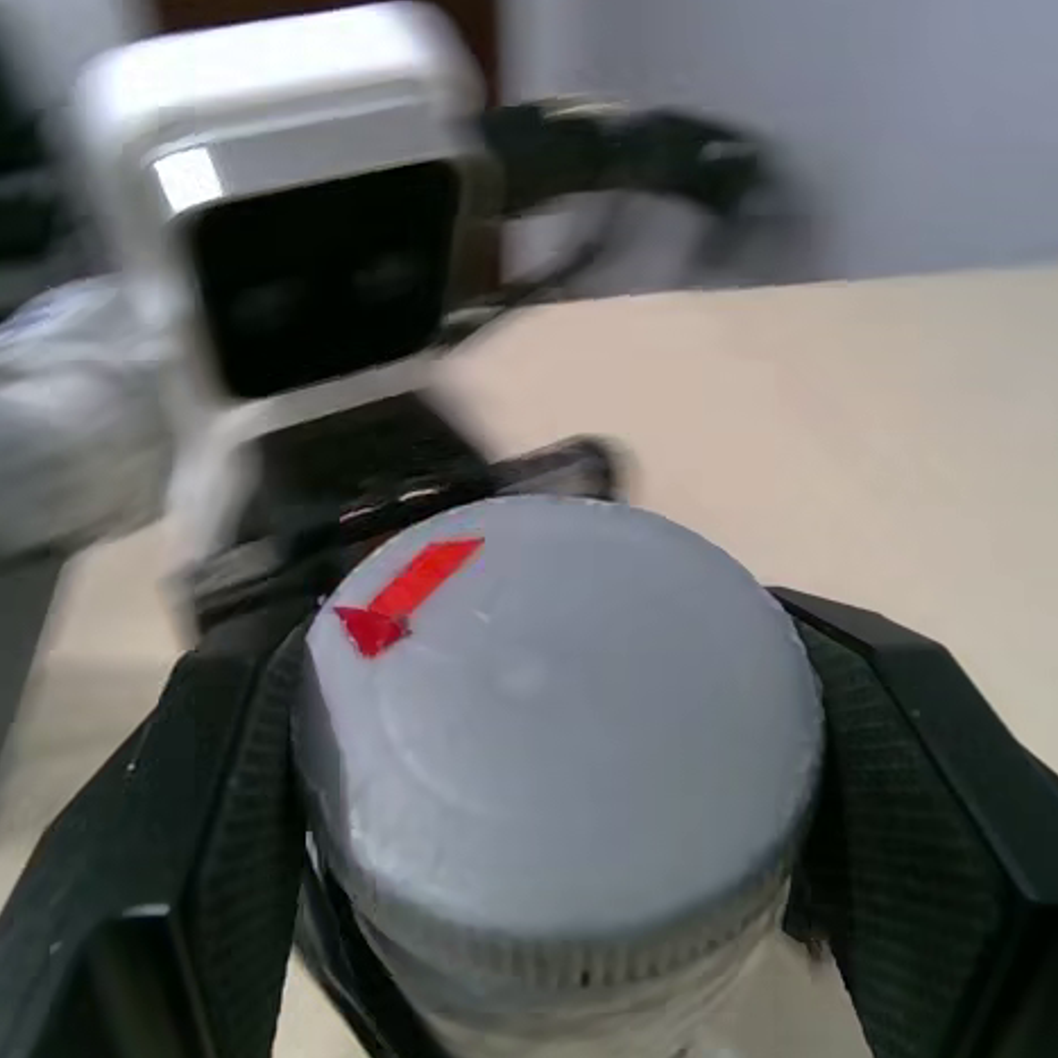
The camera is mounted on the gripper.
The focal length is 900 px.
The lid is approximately 0.043 meters in width.
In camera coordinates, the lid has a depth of 0.074 meters.
